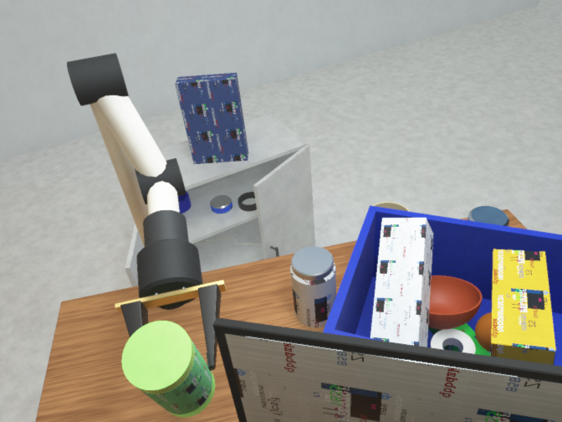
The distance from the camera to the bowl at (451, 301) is 32.4 inches.
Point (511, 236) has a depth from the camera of 30.7 inches.
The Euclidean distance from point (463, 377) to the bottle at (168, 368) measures 10.5 inches.
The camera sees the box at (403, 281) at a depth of 27.6 inches.
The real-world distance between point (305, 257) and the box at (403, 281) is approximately 7.3 inches.
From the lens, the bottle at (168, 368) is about 18.1 inches away.
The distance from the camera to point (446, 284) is 32.8 inches.
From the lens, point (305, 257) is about 32.3 inches away.
